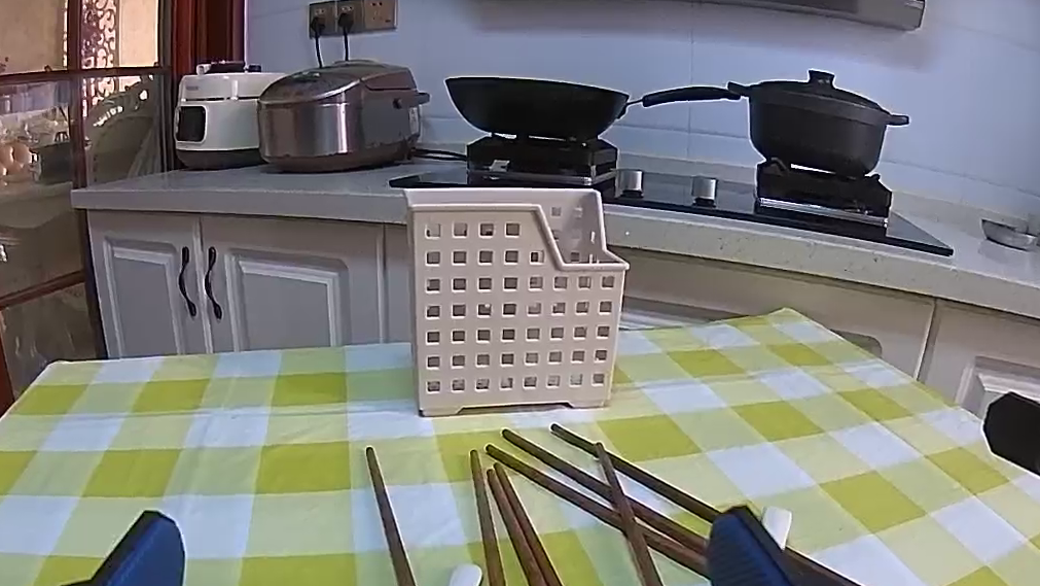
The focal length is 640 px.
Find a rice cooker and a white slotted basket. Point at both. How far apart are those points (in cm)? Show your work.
Rice cooker: pixel (218, 133), depth ≈ 128.4 cm
White slotted basket: pixel (521, 281), depth ≈ 41.1 cm
Offset across the image ≈ 69.1 cm
Depth offset = 128.4 − 41.1 = 87.3 cm
Total distance = √(offset across the image² + depth offset²) = √(69.1² + 87.3²) = 111.3 cm
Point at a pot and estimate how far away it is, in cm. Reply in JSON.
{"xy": [807, 124], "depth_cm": 76.0}
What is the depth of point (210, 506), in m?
0.333
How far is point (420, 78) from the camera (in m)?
1.385
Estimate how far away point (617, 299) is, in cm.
42.2
